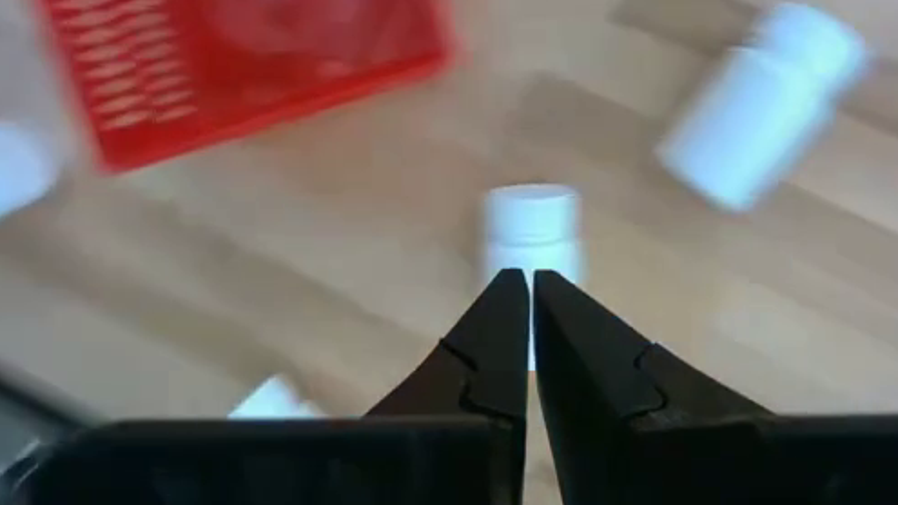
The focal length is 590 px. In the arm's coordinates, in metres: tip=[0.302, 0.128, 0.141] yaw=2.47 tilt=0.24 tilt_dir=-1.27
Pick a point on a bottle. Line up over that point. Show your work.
Bottle: pixel (530, 240)
Where the gripper would land: (578, 165)
Offset right in the image: about -0.016 m
Offset up in the image: about -0.024 m
Image right, in the arm's axes = (cos(yaw), sin(yaw)) = (cos(2.47), sin(2.47)) = (-0.783, 0.622)
Image up, in the arm's axes = (-sin(yaw), cos(yaw)) = (-0.622, -0.783)
Move = offset right * image right + offset up * image up = -0.016 * (-0.783, 0.622) + (-0.024) * (-0.622, -0.783) = (0.027, 0.009) m
Goal = tip + move = (0.302, 0.128) + (0.027, 0.009) = (0.329, 0.137) m
Distance to move = sqrt(0.027^2 + 0.009^2) = 0.028 m
Lined up already (within 0.02 m)? 0.028 >= 0.02, so no
